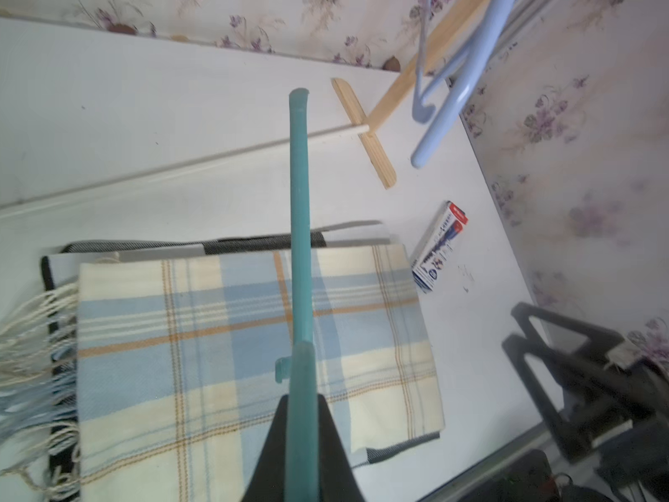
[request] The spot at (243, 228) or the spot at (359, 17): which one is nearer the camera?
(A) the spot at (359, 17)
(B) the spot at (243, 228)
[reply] B
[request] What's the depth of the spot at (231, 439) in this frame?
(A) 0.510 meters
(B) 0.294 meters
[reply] B
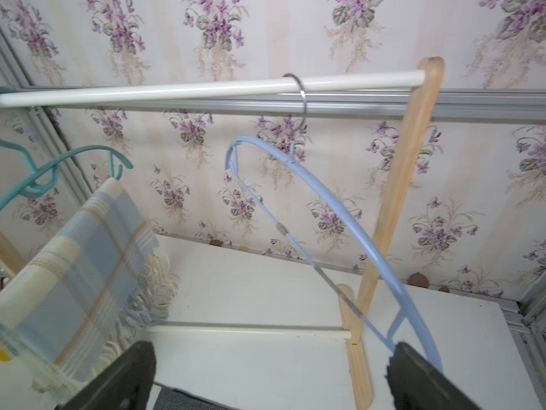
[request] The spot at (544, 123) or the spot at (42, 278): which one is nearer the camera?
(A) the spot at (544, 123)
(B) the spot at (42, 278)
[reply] B
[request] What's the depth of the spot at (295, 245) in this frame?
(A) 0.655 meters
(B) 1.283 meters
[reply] A
